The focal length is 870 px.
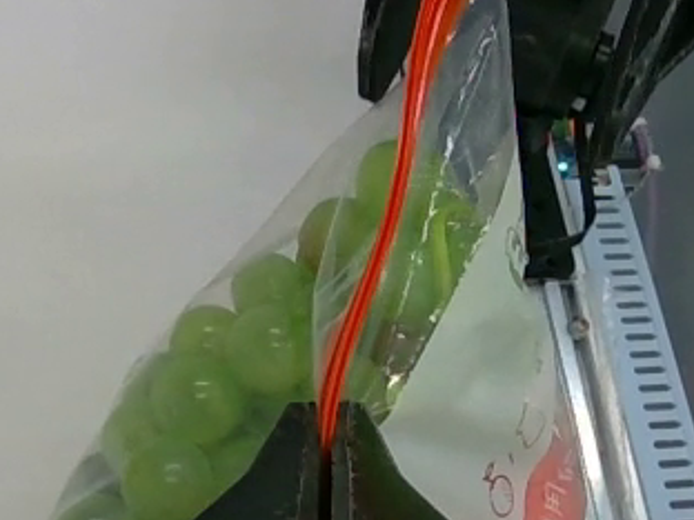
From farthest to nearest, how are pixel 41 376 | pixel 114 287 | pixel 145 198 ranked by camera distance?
pixel 145 198 > pixel 114 287 > pixel 41 376

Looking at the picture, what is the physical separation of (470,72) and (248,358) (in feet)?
0.230

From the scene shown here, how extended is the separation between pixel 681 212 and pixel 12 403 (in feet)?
1.369

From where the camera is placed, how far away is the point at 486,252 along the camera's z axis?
16.7 centimetres

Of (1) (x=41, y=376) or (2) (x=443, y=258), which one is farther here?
(1) (x=41, y=376)

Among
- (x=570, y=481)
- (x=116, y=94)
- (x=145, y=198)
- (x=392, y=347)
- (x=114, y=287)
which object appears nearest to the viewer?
(x=392, y=347)

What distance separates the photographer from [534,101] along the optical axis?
0.443 m

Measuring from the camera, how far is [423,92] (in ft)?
0.501

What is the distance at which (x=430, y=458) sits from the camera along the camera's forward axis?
162mm

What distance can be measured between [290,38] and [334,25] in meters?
0.034

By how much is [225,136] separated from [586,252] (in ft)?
0.768

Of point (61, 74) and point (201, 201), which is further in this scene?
point (61, 74)

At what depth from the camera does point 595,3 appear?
1.419 ft

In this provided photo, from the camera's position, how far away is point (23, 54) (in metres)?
0.567

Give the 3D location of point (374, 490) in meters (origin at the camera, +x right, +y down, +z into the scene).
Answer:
(0.003, 0.028, 0.103)

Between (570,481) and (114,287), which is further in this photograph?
(114,287)

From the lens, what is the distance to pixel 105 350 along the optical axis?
466 mm

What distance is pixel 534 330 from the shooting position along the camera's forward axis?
180mm

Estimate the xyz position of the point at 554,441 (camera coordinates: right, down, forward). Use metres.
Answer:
(0.044, 0.039, 0.186)

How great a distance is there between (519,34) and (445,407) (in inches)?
12.06

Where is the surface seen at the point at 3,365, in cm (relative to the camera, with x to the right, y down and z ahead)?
(-18.4, 5.7, 45.5)

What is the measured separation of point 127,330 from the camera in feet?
1.556

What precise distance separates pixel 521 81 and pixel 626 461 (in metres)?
0.210
